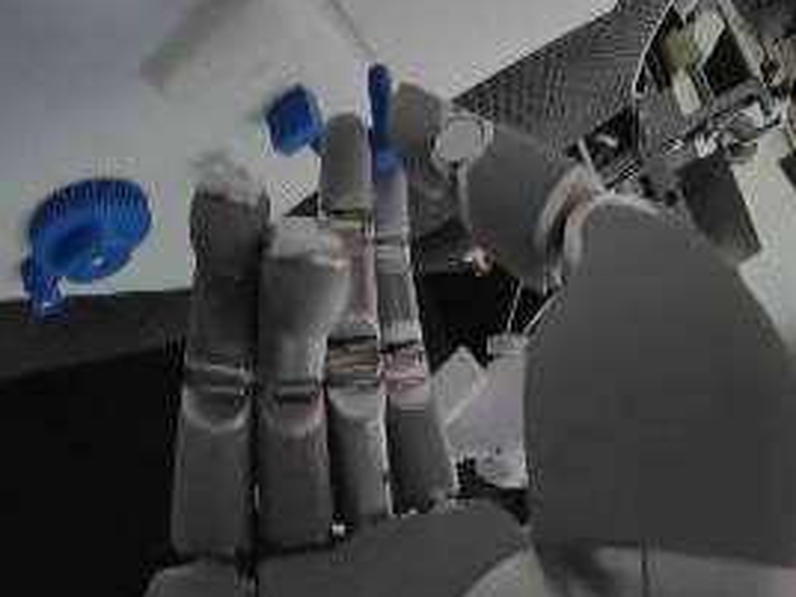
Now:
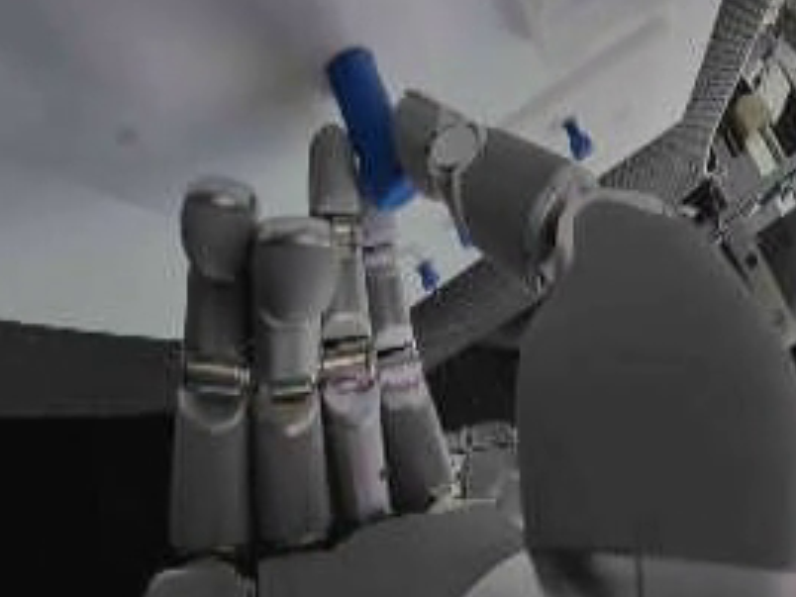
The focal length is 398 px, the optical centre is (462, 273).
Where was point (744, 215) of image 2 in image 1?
[665, 151]
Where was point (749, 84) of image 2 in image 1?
[682, 18]
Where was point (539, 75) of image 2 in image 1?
out of view
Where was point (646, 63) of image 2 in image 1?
out of view
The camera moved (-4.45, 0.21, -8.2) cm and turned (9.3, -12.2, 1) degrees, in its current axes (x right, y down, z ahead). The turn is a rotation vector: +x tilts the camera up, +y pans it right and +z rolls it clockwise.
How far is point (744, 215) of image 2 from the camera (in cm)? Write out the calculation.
Match in image 1: (665, 151)
Lens distortion: too large to triangulate
Estimated depth ~ 103.3 cm
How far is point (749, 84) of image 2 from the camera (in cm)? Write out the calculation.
Match in image 1: (682, 18)
Lens distortion: too large to triangulate
Estimated depth ~ 104.6 cm
